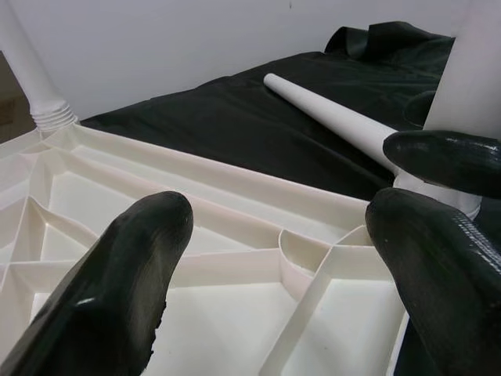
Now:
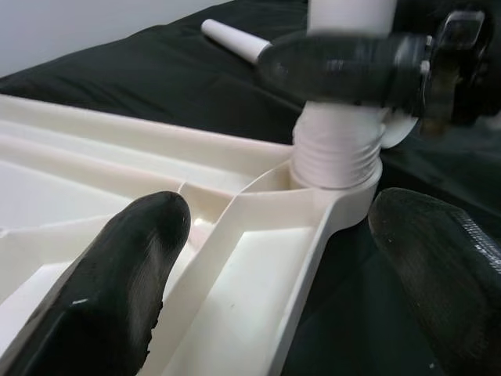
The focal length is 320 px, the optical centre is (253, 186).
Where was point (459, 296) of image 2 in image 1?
on the gripper
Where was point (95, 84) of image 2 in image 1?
[172, 127]
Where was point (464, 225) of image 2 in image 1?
on the gripper
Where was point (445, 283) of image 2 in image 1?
on the gripper
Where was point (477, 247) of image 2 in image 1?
on the gripper
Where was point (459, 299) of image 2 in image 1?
on the gripper
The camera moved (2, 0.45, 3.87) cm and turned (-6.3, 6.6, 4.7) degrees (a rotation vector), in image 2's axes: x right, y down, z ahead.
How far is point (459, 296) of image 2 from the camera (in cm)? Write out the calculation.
Match in image 1: it moves with the camera, so can't triangulate
Depth by eye ≈ 6.3 cm
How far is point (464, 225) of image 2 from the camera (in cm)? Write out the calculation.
Match in image 1: it moves with the camera, so can't triangulate
Depth by eye ≈ 7.0 cm
